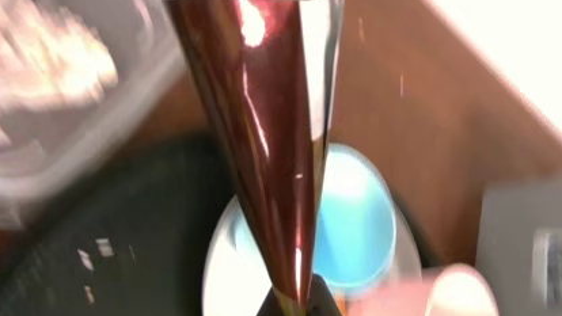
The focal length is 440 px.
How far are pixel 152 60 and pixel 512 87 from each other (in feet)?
1.588

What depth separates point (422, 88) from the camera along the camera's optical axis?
46.4 cm

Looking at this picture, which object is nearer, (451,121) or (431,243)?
(431,243)

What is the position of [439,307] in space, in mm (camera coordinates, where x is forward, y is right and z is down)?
(269, 98, 92)

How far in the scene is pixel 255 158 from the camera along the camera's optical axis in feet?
0.260

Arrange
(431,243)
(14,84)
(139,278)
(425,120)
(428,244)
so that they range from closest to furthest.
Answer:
(14,84) < (139,278) < (428,244) < (431,243) < (425,120)

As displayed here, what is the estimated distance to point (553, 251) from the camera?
0.384 m

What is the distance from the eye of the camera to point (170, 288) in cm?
27.0

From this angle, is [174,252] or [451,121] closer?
[174,252]

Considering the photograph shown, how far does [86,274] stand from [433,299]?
19.9cm

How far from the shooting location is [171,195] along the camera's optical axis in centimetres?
28.4

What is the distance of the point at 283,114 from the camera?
79 mm

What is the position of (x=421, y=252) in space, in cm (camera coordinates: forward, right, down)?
(37.1, 12.0, 8.1)

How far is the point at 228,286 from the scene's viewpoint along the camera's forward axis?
28.6cm

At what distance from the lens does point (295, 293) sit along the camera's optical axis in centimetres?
7.9

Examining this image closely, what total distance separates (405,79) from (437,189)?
0.118 meters

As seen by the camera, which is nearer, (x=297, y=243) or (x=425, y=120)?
(x=297, y=243)

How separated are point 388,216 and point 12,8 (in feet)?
0.770

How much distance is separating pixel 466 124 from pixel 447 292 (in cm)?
27.3

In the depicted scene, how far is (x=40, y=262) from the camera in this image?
0.777 ft

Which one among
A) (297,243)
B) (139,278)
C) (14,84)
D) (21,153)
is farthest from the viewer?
(139,278)

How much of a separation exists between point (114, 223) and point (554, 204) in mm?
385

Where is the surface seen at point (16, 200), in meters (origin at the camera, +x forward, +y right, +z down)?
(0.233, -0.135, 0.021)
